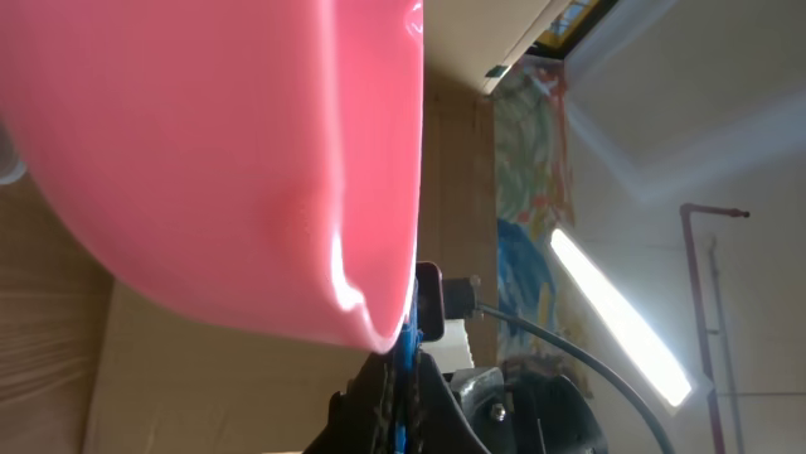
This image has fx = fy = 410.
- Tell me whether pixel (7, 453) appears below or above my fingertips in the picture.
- Below
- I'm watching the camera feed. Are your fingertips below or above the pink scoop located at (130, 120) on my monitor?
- Below
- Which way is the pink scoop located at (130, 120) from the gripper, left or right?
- Left
